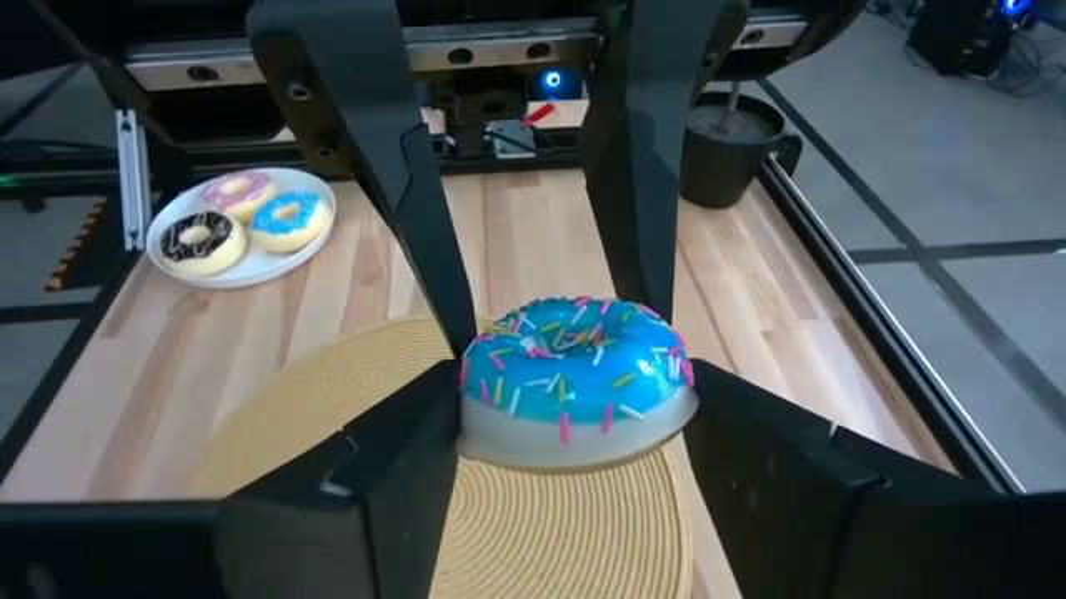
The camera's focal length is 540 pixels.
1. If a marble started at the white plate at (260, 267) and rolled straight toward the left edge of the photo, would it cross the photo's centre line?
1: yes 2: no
2
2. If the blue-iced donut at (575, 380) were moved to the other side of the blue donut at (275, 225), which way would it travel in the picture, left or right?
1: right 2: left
2
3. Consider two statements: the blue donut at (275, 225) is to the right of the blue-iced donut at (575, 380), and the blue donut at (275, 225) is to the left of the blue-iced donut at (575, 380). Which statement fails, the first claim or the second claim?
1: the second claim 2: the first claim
2
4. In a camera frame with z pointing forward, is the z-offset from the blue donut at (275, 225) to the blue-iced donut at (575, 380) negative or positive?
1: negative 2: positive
1
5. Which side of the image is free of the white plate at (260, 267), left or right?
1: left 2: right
2
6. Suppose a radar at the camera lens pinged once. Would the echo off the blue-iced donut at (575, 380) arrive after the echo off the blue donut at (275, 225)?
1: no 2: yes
1
